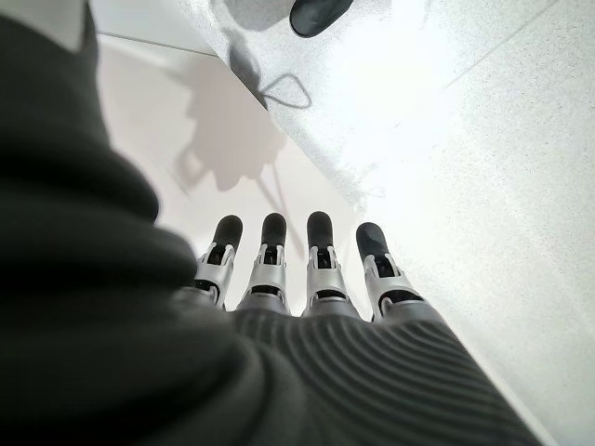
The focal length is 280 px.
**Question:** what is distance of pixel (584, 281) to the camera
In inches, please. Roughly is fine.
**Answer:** 23in

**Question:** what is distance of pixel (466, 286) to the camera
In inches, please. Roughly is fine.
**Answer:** 26in

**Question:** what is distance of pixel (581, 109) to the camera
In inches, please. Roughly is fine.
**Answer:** 18in

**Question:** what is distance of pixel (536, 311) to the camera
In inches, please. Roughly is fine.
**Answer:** 25in

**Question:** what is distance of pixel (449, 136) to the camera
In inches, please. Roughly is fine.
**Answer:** 20in

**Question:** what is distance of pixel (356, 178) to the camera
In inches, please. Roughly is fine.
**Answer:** 23in

